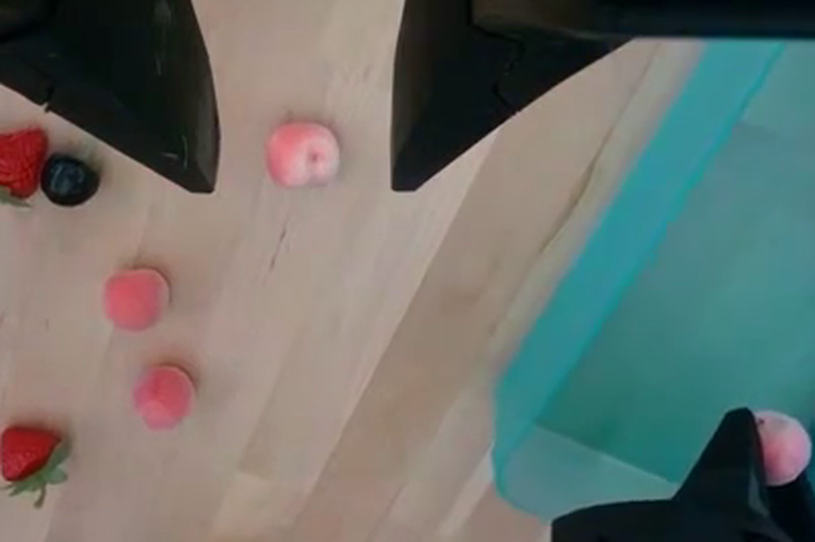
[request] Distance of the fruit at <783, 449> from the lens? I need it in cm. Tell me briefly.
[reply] It's about 28.9 cm away.
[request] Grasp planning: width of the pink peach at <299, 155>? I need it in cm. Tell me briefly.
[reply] It measures about 3.4 cm.
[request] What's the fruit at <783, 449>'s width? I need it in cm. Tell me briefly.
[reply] Approximately 2.1 cm.
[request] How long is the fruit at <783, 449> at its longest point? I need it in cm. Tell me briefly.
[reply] I'd say 3.0 cm.
